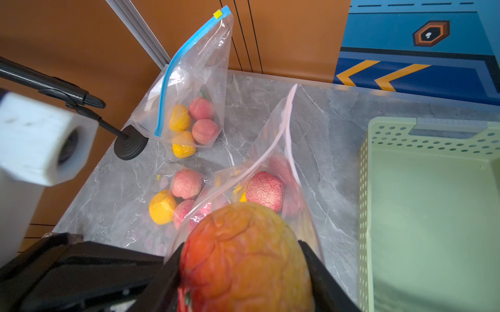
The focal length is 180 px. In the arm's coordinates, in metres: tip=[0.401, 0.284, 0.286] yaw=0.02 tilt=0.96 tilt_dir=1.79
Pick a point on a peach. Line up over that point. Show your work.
Peach: at (243, 251)
Spot straight below the gripper: (245, 252)
Error right in the image ≈ 0.009 m
Error up in the image ≈ 0.001 m
Image right, in the arm's axes = (cos(yaw), sin(yaw)) = (cos(0.02), sin(0.02)) = (1.000, 0.020)
Image up, in the arm's axes = (-sin(yaw), cos(yaw)) = (-0.020, 1.000)
Move = error right × image right + error up × image up = 0.009 × (1.000, 0.020) + 0.001 × (-0.020, 1.000) = (0.009, 0.001) m
Goal = tip + move = (0.401, 0.284) + (0.009, 0.001) = (0.410, 0.285) m
Distance to move = √(0.009² + 0.001²) = 0.009 m
Lined up before moving (within 0.02 m)? 0.009 < 0.02, so yes
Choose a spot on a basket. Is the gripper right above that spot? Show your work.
Basket: at (433, 216)
Spot straight below the gripper: (245, 252)
Error right in the image ≈ 0.244 m
Error up in the image ≈ 0.048 m
Image right, in the arm's axes = (cos(yaw), sin(yaw)) = (cos(0.02), sin(0.02)) = (1.000, 0.020)
Image up, in the arm's axes = (-sin(yaw), cos(yaw)) = (-0.020, 1.000)
Move = error right × image right + error up × image up = 0.244 × (1.000, 0.020) + 0.048 × (-0.020, 1.000) = (0.243, 0.053) m
Goal = tip + move = (0.401, 0.284) + (0.243, 0.053) = (0.644, 0.337) m
Distance to move = √(0.243² + 0.053²) = 0.249 m
Lined up (within 0.02 m)? 0.249 ≥ 0.02, so no
